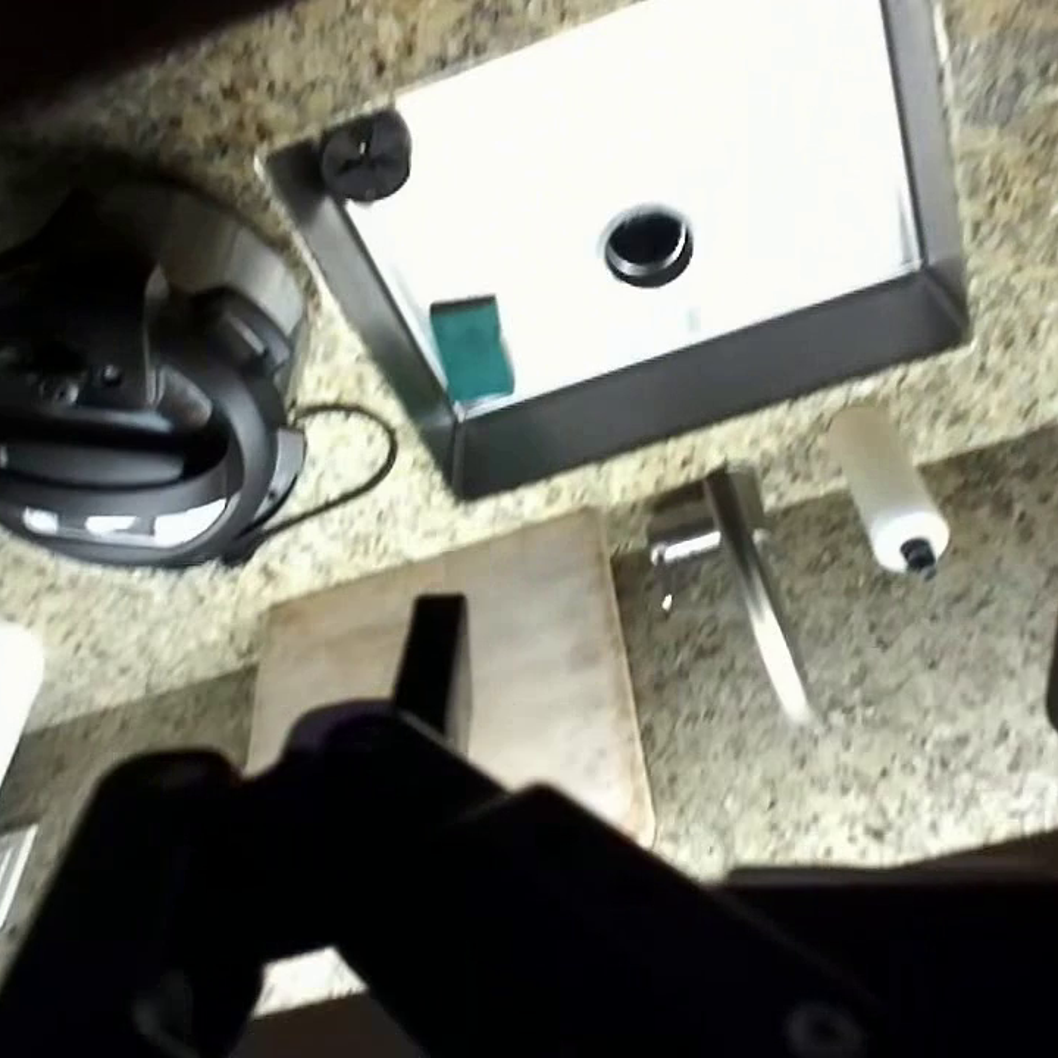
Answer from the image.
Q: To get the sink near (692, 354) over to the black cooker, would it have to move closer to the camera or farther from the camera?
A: closer
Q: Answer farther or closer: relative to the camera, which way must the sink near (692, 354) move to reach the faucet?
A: closer
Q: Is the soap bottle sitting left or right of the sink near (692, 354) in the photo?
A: right
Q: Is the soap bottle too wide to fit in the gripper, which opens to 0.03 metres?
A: yes
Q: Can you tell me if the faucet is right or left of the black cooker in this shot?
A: right
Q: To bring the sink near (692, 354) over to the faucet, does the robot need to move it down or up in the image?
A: down
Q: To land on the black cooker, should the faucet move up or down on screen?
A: up
